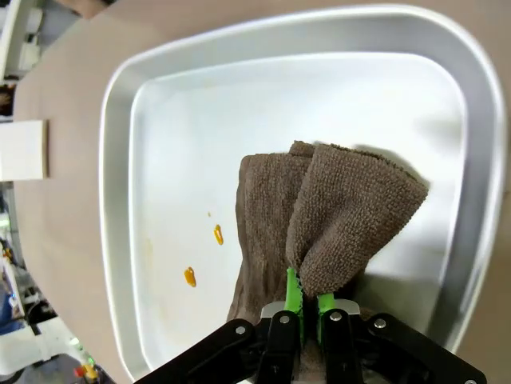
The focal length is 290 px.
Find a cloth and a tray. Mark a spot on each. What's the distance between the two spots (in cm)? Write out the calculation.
Cloth: at (320, 207), depth ≈ 12.6 cm
Tray: at (362, 78), depth ≈ 13.4 cm
Difference across the image ≈ 7.2 cm
Depth difference = 13.4 - 12.6 = 0.8 cm
Straight-line distance = √(difference across the image² + depth difference²) = √(7.2² + 0.8²) = 7.2 cm
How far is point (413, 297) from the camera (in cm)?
13.2
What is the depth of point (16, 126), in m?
0.385
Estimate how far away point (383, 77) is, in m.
0.128
